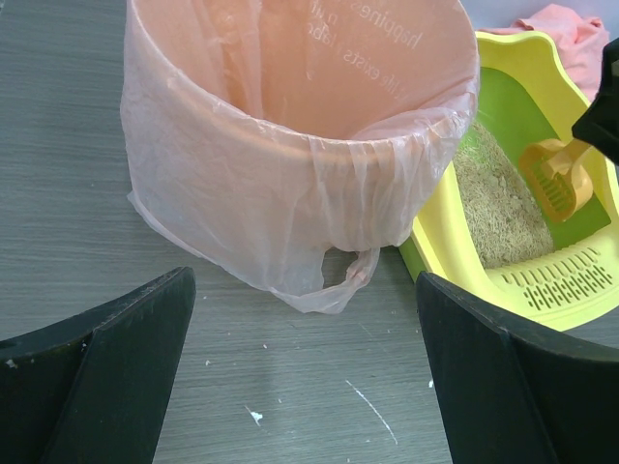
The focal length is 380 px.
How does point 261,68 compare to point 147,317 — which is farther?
point 261,68

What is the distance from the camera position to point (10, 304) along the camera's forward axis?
13.85 inches

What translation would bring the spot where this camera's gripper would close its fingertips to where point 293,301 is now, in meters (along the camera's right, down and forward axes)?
(-0.012, 0.043, 0.184)

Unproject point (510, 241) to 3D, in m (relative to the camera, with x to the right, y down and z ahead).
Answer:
(0.267, 0.012, 0.501)

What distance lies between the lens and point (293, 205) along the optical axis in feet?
0.781

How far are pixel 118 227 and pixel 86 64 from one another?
9.49 inches

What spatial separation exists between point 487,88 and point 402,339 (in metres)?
0.390

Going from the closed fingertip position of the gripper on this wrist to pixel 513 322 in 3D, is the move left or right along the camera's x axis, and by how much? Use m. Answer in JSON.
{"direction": "right", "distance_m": 0.052}

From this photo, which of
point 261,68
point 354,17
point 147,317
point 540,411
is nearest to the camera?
point 540,411

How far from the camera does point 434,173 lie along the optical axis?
237 millimetres

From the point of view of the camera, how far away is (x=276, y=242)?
26.9 centimetres

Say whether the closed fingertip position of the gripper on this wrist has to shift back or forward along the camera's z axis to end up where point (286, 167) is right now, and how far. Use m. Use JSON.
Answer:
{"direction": "forward", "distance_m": 0.062}

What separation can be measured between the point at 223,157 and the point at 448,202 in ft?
0.772

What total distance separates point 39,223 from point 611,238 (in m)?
0.631

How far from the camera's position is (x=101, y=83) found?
0.475m

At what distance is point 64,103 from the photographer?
452 mm

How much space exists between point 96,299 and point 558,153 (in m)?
0.524

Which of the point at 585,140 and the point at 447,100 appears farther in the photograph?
the point at 585,140

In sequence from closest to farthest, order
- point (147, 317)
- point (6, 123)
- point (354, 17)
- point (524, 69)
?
point (147, 317) < point (354, 17) < point (6, 123) < point (524, 69)

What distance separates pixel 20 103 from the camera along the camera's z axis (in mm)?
440

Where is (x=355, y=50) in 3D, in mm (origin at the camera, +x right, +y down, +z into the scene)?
(42, -168, 348)

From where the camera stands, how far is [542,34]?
17.81 inches

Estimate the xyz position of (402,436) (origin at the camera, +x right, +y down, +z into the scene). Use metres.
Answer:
(0.094, 0.206, 0.379)

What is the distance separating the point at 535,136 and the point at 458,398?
538 millimetres

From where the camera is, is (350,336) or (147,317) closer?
(147,317)

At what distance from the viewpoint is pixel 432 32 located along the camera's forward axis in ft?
0.967

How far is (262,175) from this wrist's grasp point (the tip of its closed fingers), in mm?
88
